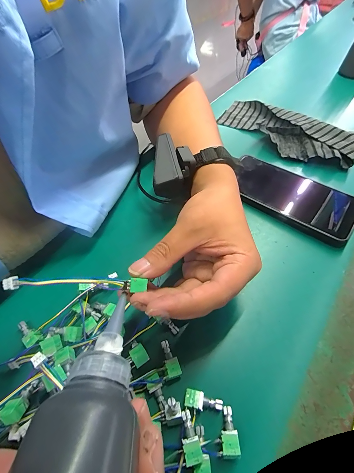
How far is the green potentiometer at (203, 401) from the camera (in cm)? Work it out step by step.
Endpoints: (184, 396), (223, 407)
True size ≈ 3.0 cm
Apparent size = √((223 − 184)² + (407 − 396)²) = 41 px
Focal length ≈ 230 px
Distance = focal length × true size / apparent size = 230 × 3.0 / 41 = 16.8 cm
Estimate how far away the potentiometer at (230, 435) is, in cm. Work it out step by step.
Endpoints: (227, 405), (232, 459)
True size ≈ 3.9 cm
Apparent size = √((232 − 227)² + (459 − 405)²) = 54 px
Distance = focal length × true size / apparent size = 230 × 3.9 / 54 = 16.6 cm
